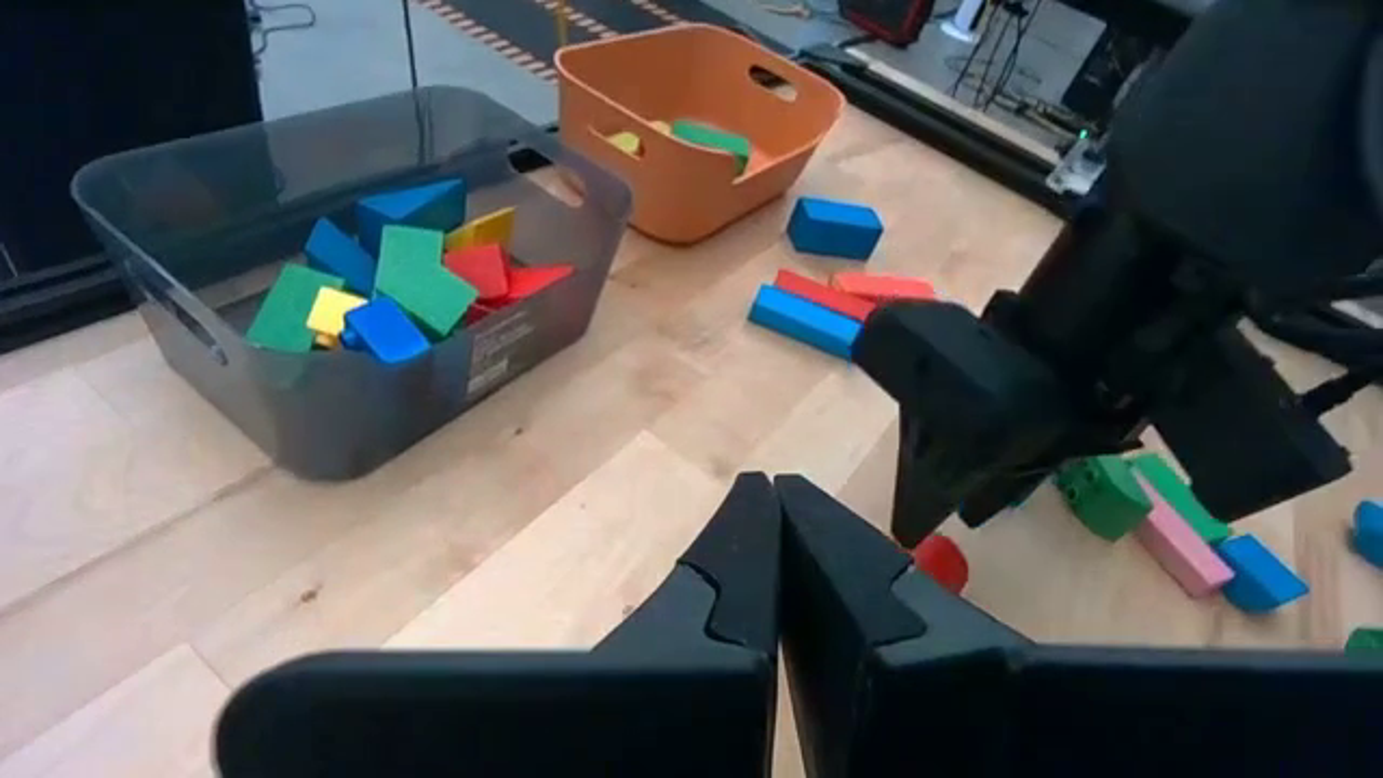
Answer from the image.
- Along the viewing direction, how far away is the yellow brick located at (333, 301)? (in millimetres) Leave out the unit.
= 303
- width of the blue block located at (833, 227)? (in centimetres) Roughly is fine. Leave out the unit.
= 4
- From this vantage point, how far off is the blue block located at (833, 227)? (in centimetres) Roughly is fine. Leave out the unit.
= 50
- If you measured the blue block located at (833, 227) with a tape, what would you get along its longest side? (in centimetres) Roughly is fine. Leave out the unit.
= 7
